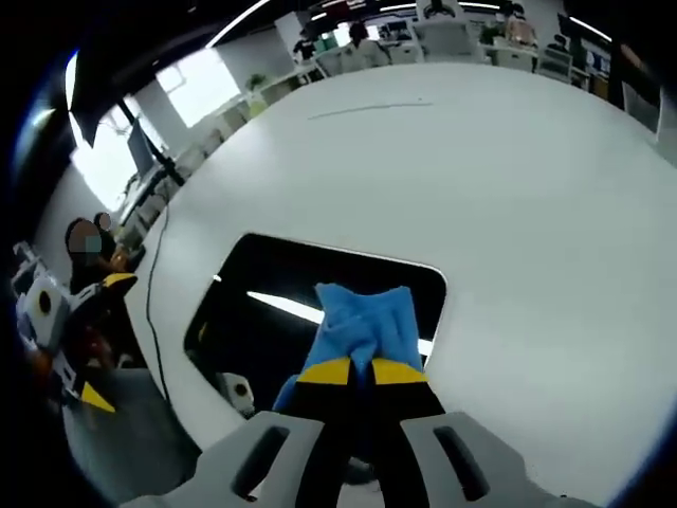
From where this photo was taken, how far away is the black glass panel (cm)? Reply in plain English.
Seen from the camera, the black glass panel lies at a depth of 17.8 centimeters.
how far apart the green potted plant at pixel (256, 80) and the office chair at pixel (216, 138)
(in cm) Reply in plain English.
The distance of the green potted plant at pixel (256, 80) from the office chair at pixel (216, 138) is about 148.1 centimeters.
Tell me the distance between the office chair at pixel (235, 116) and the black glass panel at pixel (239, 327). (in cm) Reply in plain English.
The office chair at pixel (235, 116) and the black glass panel at pixel (239, 327) are 496.3 centimeters apart.
